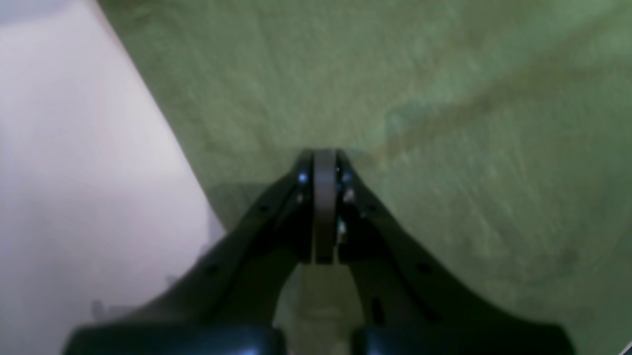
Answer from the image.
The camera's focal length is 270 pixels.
What is the distance between the camera and the point at <347, 97>? Round it. Spell it out.

Five inches

please estimate depth for the point at <585, 69>
Round it. Spell it out.

Five inches

The point at <369, 259> closer than the point at <183, 195>?

Yes

